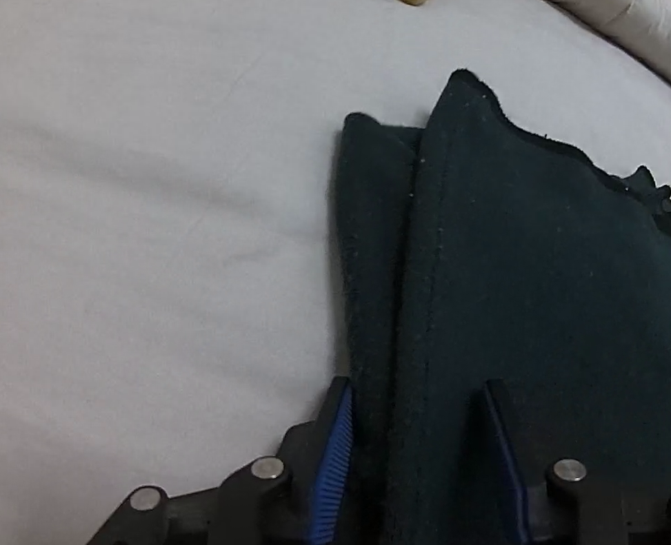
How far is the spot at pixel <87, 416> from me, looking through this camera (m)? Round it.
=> 0.10 m
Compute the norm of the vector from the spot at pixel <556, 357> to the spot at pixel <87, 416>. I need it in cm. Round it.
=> 15 cm
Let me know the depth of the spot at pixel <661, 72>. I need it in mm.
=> 506 mm
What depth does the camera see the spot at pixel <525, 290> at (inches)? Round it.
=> 6 in
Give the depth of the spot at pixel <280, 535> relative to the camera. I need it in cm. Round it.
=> 6 cm
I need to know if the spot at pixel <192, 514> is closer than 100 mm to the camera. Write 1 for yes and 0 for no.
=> 1
